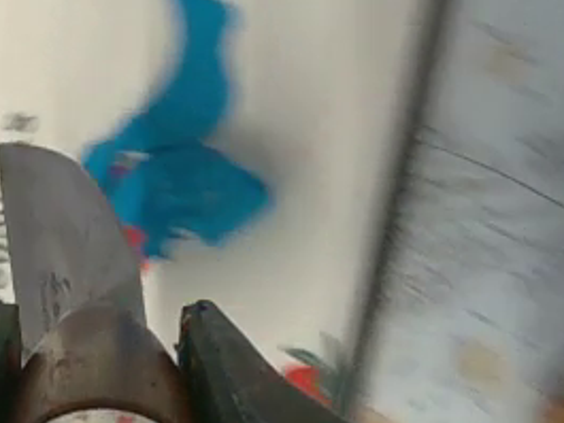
Would you say the point at 454,398 lies more than 80 cm from where the camera is?
no
Which is the closer of the two, the point at 252,317 or the point at 222,387?
Looks like the point at 222,387.
What's the camera's distance to the point at 186,52 in centimeters?
Maybe 34.6 cm.
need distance the point at 222,387 to the point at 186,52
(in centimeters)
They're about 25.7 cm apart.
